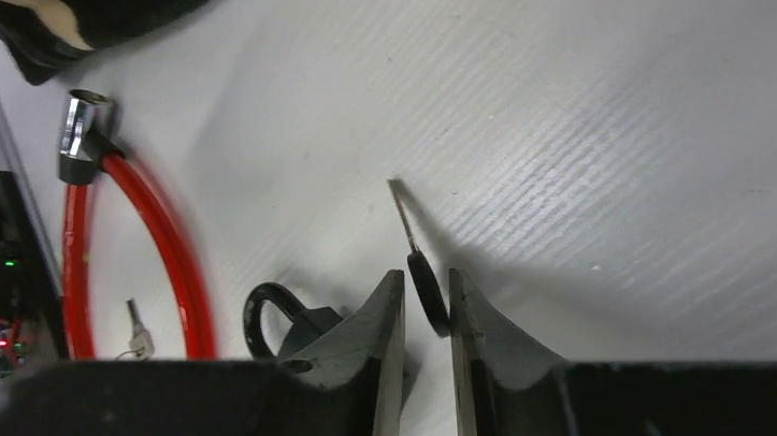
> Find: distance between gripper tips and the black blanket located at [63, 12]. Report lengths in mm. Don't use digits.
Two hundred sixty-six millimetres
